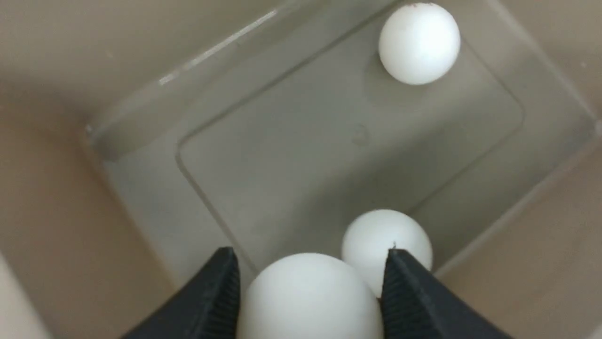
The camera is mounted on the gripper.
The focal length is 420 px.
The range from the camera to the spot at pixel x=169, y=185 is 0.212 metres.
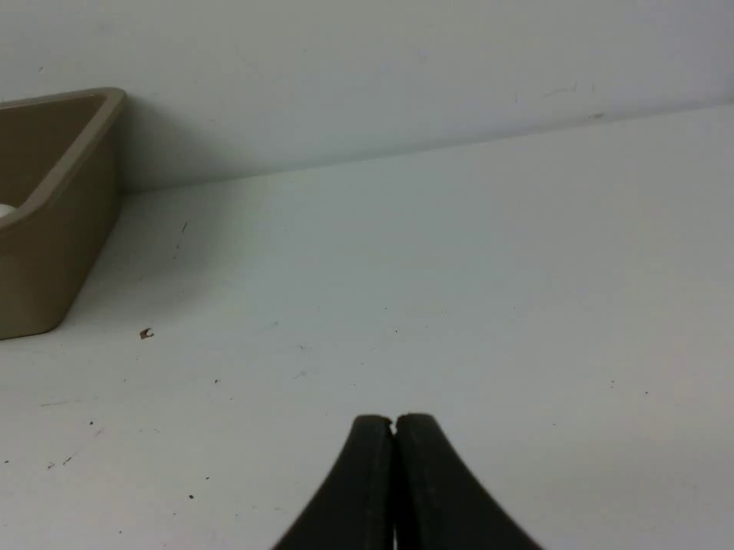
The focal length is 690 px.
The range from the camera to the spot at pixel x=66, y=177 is 0.415 metres.
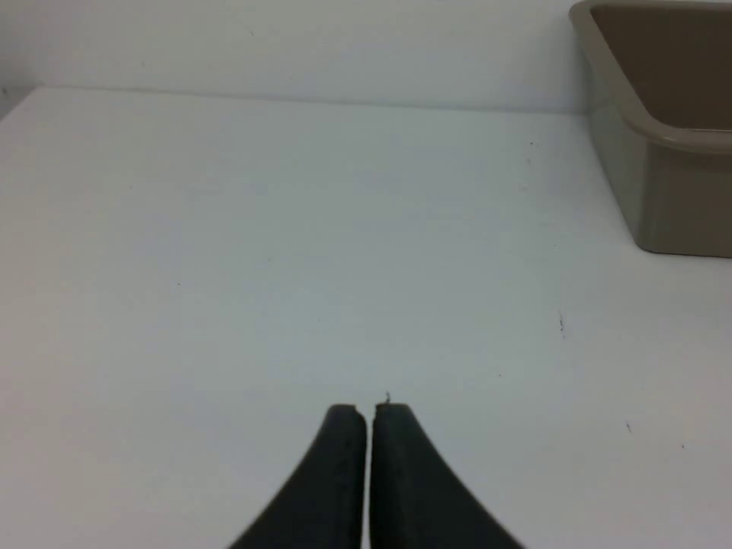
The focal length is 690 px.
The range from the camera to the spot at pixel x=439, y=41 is 0.546 metres.
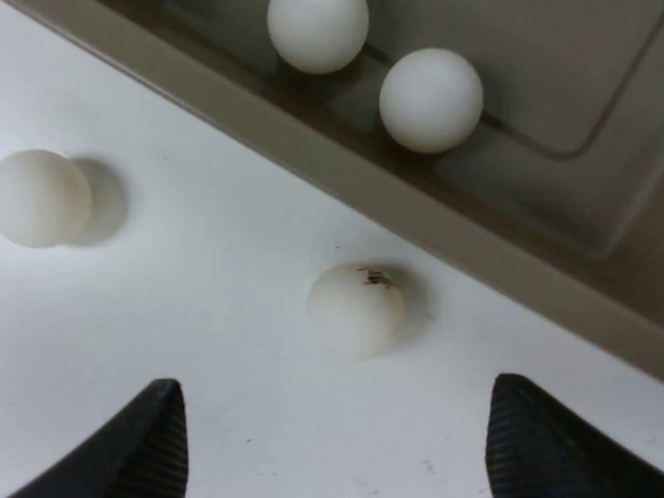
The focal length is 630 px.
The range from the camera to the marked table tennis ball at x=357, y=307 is 0.240 metres.
